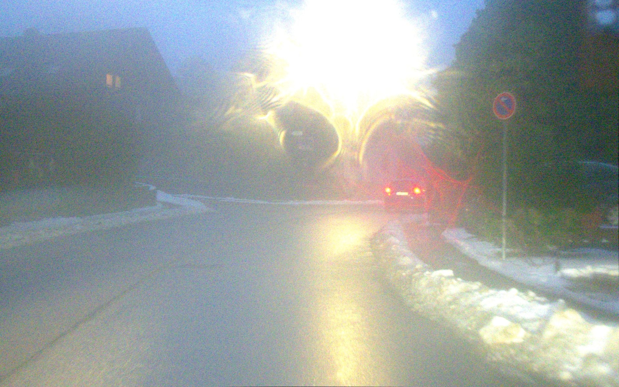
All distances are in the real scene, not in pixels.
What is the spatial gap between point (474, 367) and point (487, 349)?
75 cm

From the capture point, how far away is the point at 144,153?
3534 centimetres

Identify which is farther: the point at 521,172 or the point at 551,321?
the point at 521,172

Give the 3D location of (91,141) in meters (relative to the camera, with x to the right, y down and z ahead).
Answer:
(-6.00, -1.33, 30.63)

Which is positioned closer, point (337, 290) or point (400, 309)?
point (400, 309)

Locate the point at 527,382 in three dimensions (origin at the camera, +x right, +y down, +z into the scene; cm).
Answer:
(165, 144, 827)

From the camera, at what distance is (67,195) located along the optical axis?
100.0 feet

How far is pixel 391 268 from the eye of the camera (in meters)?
17.3

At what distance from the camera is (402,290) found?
14558 mm

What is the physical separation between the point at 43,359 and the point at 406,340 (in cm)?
337

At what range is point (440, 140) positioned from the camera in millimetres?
29317

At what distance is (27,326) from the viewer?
10.6 meters

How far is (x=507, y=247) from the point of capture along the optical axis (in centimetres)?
1971

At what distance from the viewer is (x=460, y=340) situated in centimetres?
1042

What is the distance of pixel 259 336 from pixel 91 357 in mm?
1823

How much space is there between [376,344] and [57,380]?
3.12 metres

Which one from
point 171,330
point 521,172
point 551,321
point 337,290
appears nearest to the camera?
point 551,321

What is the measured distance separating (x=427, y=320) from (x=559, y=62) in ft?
55.6

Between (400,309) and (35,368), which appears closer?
(35,368)

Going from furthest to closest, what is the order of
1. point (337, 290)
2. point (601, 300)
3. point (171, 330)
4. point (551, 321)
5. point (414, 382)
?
point (337, 290) > point (601, 300) > point (171, 330) > point (551, 321) > point (414, 382)

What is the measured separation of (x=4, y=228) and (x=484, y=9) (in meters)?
13.0

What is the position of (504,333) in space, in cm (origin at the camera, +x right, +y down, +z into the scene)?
(168, 122, 942)

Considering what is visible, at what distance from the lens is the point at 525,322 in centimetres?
1008
